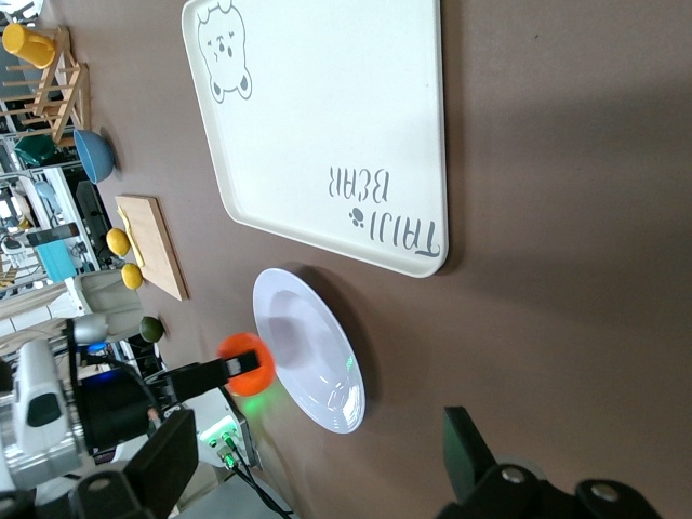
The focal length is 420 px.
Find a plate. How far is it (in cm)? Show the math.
Location: (315, 350)
Opposite edges: (273, 269), (346, 432)
Size in pixels = √((346 − 273)² + (432 − 269)²) = 179 px
Real size ≈ 21.3 cm
Depth = focal length × real size ÷ size in pixels = 420 × 21.3 ÷ 179 = 50.0 cm
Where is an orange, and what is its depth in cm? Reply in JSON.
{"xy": [250, 383], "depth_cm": 55.3}
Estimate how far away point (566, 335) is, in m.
0.273
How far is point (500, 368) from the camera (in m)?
0.326
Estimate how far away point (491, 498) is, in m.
0.094
